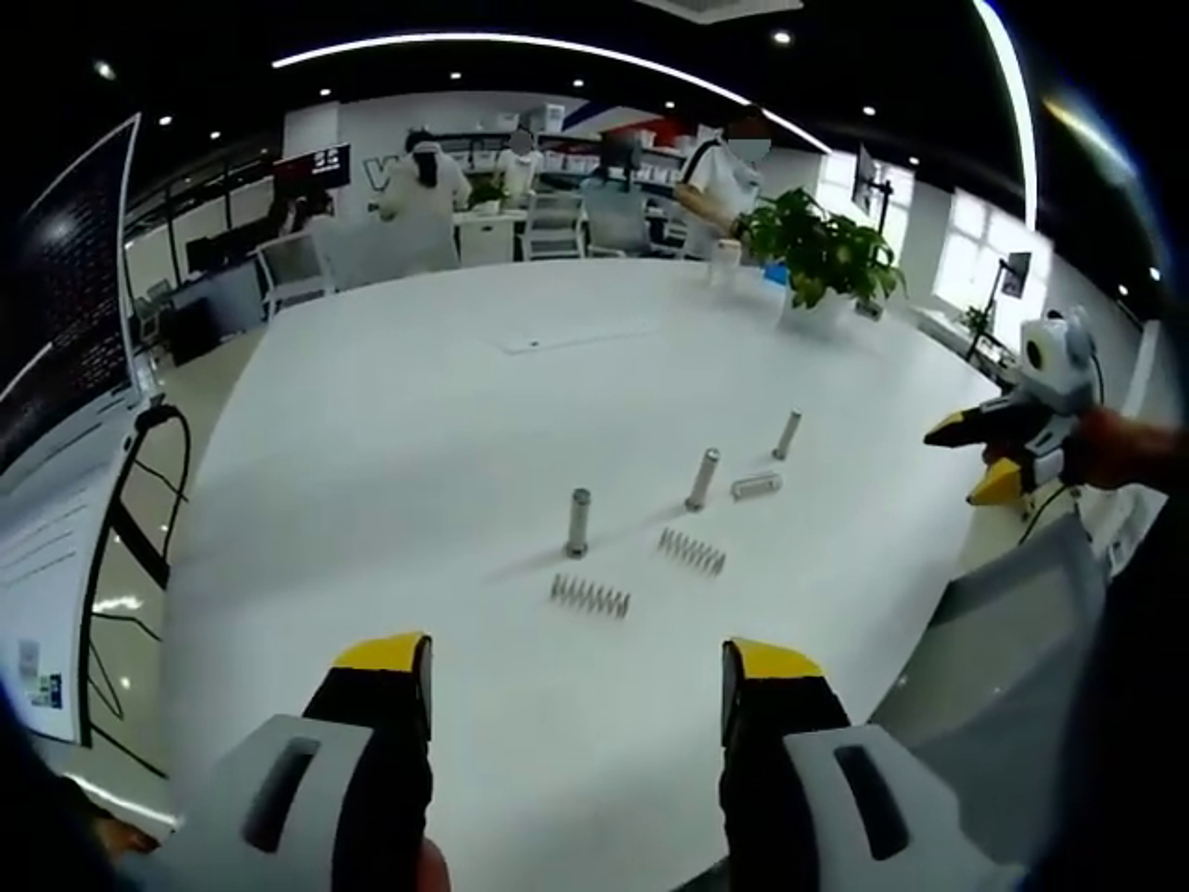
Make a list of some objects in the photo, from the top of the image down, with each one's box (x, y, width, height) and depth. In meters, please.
black monitor: [600, 132, 43, 41], 3.127 m
green potted plant: [470, 177, 37, 39], 2.872 m
gray office chair: [583, 186, 97, 70], 2.103 m
green potted plant: [745, 188, 160, 130], 0.615 m
gray office chair: [522, 193, 63, 67], 2.654 m
gray office chair: [327, 210, 134, 80], 1.065 m
white cup: [708, 238, 35, 54], 0.892 m
metal bolt: [686, 448, 35, 63], 0.319 m
metal bolt: [565, 489, 26, 70], 0.273 m
metal spring: [658, 528, 67, 48], 0.295 m
metal spring: [550, 574, 82, 45], 0.257 m

